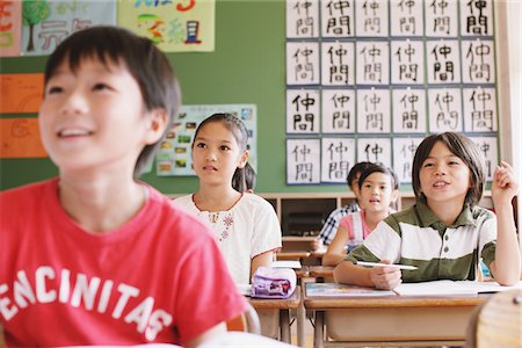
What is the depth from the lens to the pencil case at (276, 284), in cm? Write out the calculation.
Edges: (251, 282), (296, 282)
Actual span across the line of sight ≈ 12.4 cm
Span in pixels = 296 − 251 = 45 px
Focal length ≈ 580 px
Depth = focal length × actual span ÷ span in pixels = 580 × 12.4 ÷ 45 = 159.8 cm
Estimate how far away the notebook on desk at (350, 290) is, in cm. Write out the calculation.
Edges: (304, 291), (393, 291)
Actual span across the line of sight ≈ 25.6 cm
Span in pixels = 393 − 304 = 89 px
Depth = focal length × actual span ÷ span in pixels = 580 × 25.6 ÷ 89 = 166.8 cm
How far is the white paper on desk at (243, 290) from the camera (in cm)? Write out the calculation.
Edges: (236, 286), (251, 286)
Actual span across the line of sight ≈ 4.4 cm
Span in pixels = 251 − 236 = 15 px
Depth = focal length × actual span ÷ span in pixels = 580 × 4.4 ÷ 15 = 170.1 cm
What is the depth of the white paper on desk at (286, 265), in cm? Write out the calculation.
Edges: (272, 263), (301, 265)
Actual span across the line of sight ≈ 14.3 cm
Span in pixels = √((301 − 272)² + (265 − 263)²) = 29 px
Depth = focal length × actual span ÷ span in pixels = 580 × 14.3 ÷ 29 = 286.0 cm
